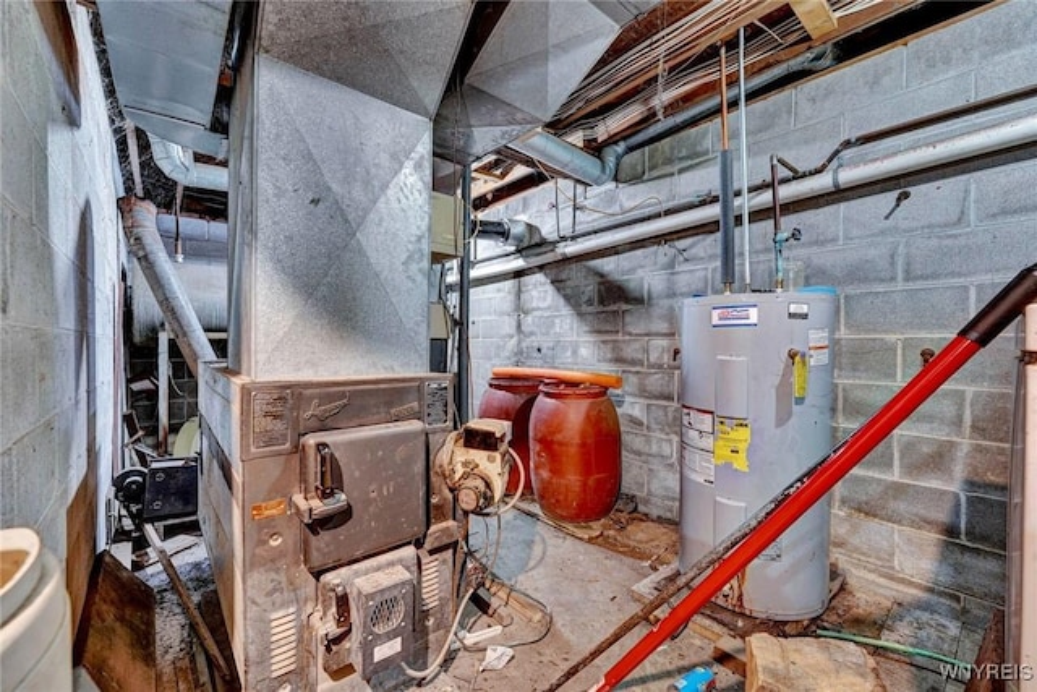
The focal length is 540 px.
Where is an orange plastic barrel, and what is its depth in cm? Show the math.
Position in the image: (576, 451)
Edge pixels: (571, 384), (579, 521)
Size in pixels = sqrt((579 - 571)^2 + (521 - 384)^2) = 137 px
True size: about 79.6 cm
Depth = focal length * true size / size in pixels = 540 * 79.6 / 137 = 313.8 cm
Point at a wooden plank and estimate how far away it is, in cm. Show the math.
Position in the image: (187, 603)
Edge pixels: (145, 524), (227, 678)
Size in pixels = sqrt((227 - 145)^2 + (678 - 524)^2) = 174 px
True size: about 64.5 cm
Depth = focal length * true size / size in pixels = 540 * 64.5 / 174 = 200.2 cm
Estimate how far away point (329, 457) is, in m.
1.69
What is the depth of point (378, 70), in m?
1.96
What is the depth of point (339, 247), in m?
1.99
